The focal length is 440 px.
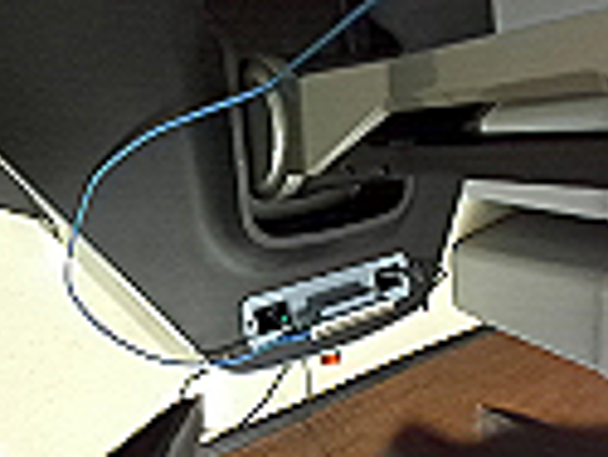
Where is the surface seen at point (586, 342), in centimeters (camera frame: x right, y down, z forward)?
(58.3, 23.8, 96.8)

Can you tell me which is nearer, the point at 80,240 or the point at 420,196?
the point at 80,240

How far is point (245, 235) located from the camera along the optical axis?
407mm

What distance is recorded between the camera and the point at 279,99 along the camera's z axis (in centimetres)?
34.9

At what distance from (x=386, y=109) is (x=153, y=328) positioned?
308mm

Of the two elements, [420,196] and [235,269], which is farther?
[420,196]

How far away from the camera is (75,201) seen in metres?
0.355

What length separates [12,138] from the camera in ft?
1.093

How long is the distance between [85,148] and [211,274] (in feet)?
0.519

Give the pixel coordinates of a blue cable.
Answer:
(99, 177)

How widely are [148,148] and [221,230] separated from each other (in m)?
0.100

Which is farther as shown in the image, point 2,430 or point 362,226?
point 2,430

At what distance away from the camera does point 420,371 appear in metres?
1.184

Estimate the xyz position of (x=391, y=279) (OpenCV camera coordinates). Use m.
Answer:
(0.105, 0.062, 0.550)

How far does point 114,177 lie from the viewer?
14.49 inches

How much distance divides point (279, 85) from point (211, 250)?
16.4cm

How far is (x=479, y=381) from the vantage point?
4.350ft

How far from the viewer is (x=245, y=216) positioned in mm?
396
